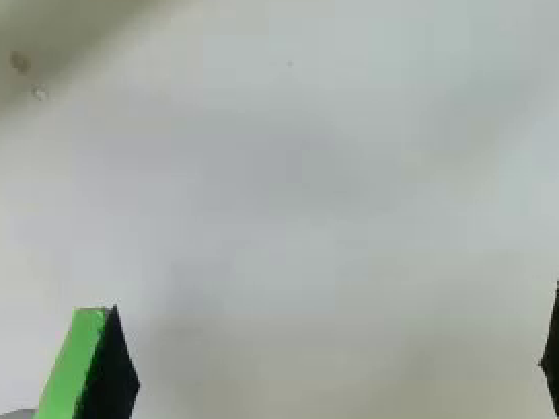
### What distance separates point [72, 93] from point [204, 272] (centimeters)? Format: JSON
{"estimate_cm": 7.7}

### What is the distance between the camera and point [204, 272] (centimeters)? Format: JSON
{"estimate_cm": 24.7}

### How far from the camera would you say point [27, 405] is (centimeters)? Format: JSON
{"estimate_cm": 26.2}

